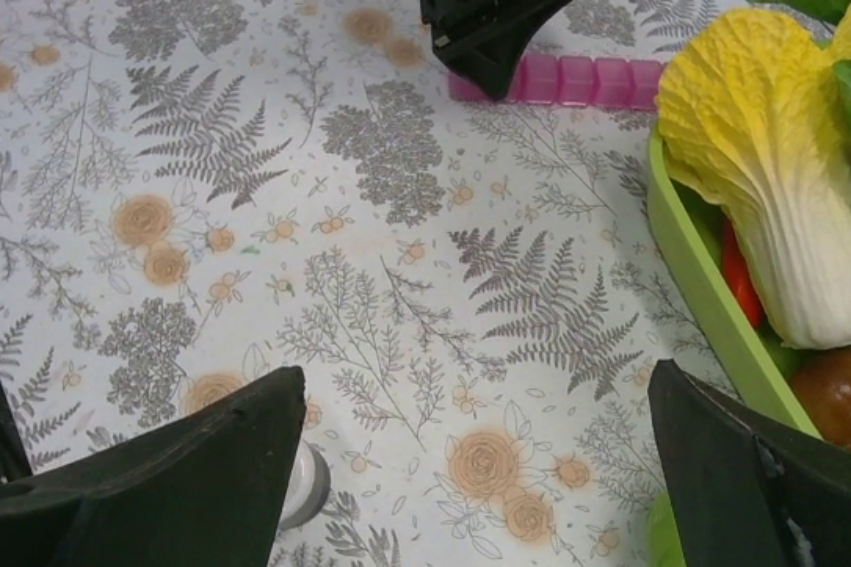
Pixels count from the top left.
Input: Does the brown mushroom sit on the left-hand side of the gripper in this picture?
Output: No.
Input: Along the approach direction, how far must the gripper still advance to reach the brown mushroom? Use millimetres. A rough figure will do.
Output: Roughly 105mm.
